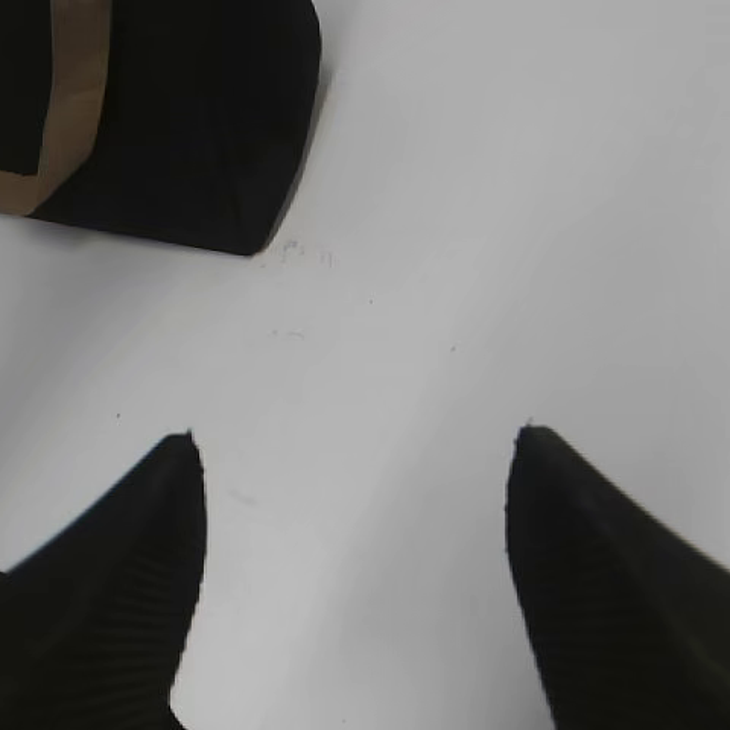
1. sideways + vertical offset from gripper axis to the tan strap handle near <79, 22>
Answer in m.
0.124 metres to the left, then 0.062 metres up
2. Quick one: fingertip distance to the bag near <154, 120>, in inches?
12.5 inches
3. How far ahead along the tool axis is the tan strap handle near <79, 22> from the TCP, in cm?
28.1 centimetres
